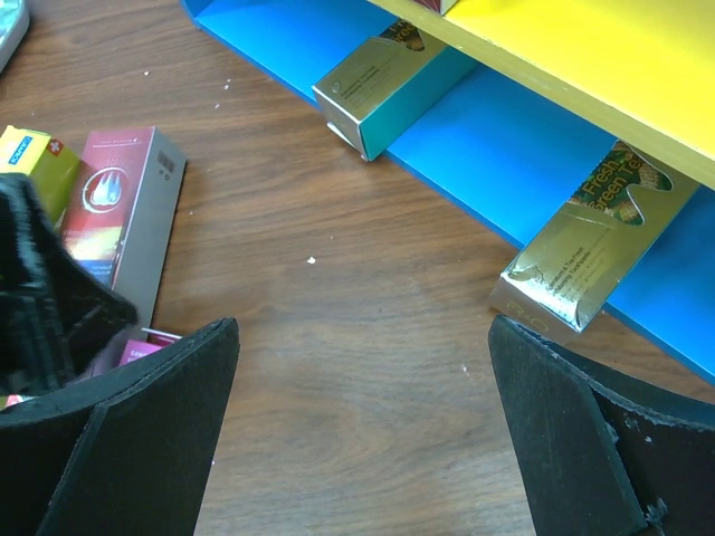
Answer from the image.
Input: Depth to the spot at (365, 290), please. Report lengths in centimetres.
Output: 28.7 cm from the camera.
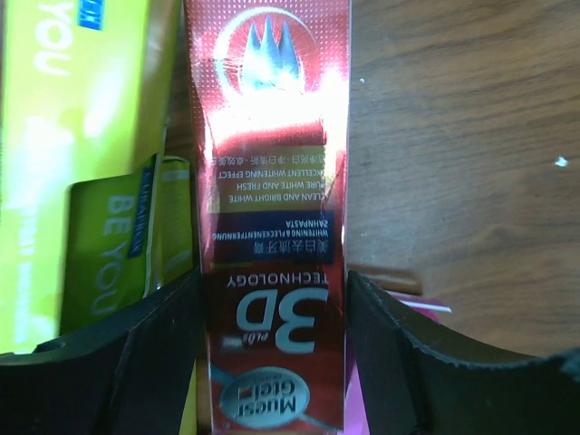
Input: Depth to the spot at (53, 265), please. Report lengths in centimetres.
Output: 9.4 cm from the camera.
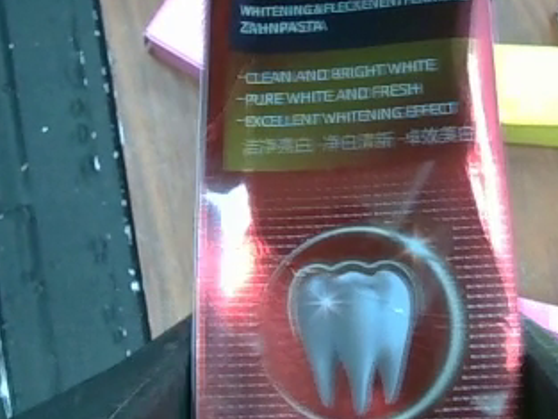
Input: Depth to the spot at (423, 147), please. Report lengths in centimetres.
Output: 12.1 cm from the camera.
